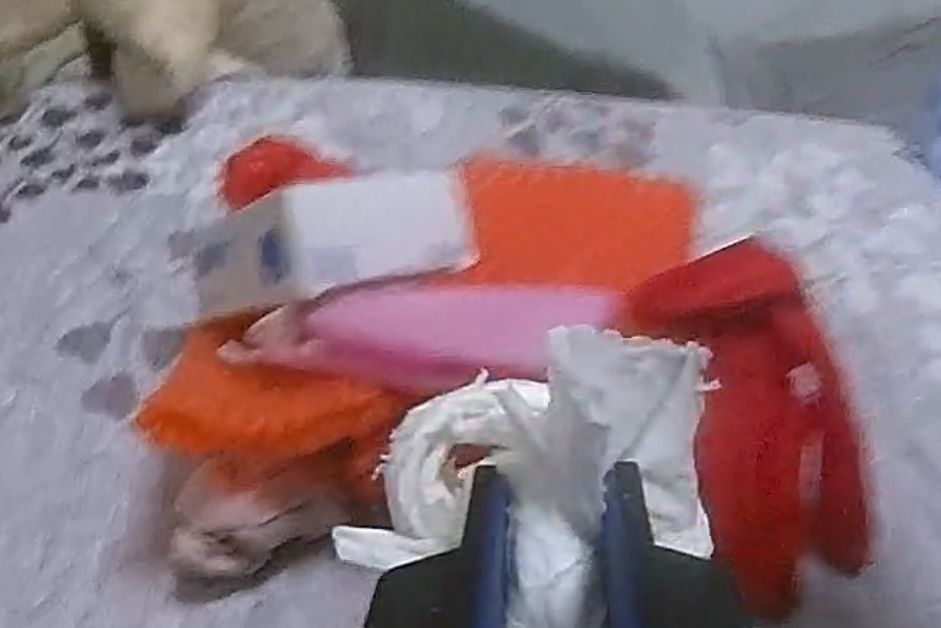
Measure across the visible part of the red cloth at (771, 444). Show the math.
Physical span ≈ 10.2 cm
Edges: (706, 257), (809, 552)
Span in pixels = √((809 - 706)² + (552 - 257)²) = 312 px
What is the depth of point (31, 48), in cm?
48.6
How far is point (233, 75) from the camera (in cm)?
50.6
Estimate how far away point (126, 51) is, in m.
0.45
